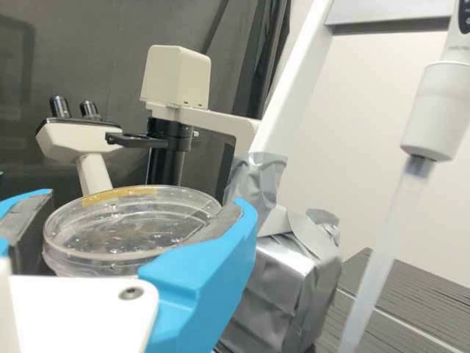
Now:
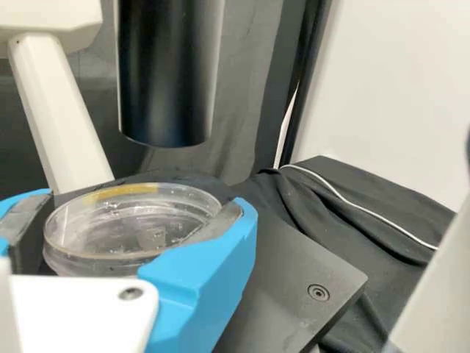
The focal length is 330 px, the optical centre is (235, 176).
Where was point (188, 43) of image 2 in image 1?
[171, 168]
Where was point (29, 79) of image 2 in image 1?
[88, 174]
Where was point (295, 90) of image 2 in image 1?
hidden
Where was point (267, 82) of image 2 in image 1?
[219, 174]
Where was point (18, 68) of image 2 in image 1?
[83, 169]
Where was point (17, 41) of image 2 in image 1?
[84, 156]
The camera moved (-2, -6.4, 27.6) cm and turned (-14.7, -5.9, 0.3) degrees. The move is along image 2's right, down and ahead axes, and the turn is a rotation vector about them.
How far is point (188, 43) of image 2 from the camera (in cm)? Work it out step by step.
In image 1: (171, 168)
Lens distortion: small
With the camera's turn undone = (171, 168) rotated by (14.7, 5.9, -0.3) degrees = (204, 82)
Shift in y = 82 - 43 = 39 px
Pixels from centre = 82 - 176 = -94 px
Depth = (focal length × move down - pixels from centre × move ahead) / shift = (330 × (-6.4) - (-94) × 27.6) / 39 = (-2112 - (-2594.4)) / 39 = 482.4 / 39 = 12.4 cm
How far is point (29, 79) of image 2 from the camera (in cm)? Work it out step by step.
In image 1: (88, 174)
Lens distortion: small
With the camera's turn undone = (88, 174) rotated by (14.7, 5.9, -0.3) degrees = (123, 90)
Shift in x = 123 - 29 = 94 px
Pixels from centre = 123 - 235 = -112 px
Depth = (focal length × move right - pixels from centre × move ahead) / shift = (330 × (-2) - (-112) × 27.6) / 94 = (-660 - (-3091.2)) / 94 = 2431.2 / 94 = 25.9 cm
